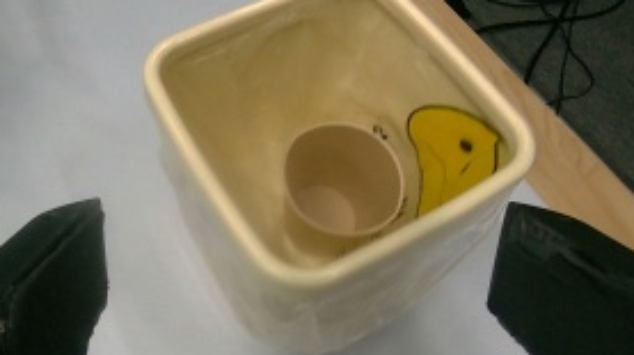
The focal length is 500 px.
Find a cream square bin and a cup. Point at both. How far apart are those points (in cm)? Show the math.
Cream square bin: pixel (328, 53), depth ≈ 32.5 cm
Cup: pixel (342, 166), depth ≈ 33.7 cm
Offset across the image ≈ 7.3 cm
Depth offset = 33.7 − 32.5 = 1.2 cm
Straight-line distance = √(offset across the image² + depth offset²) = √(7.3² + 1.2²) = 7.4 cm
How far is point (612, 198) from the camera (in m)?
0.43
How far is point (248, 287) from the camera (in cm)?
23.2
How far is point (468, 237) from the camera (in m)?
0.25
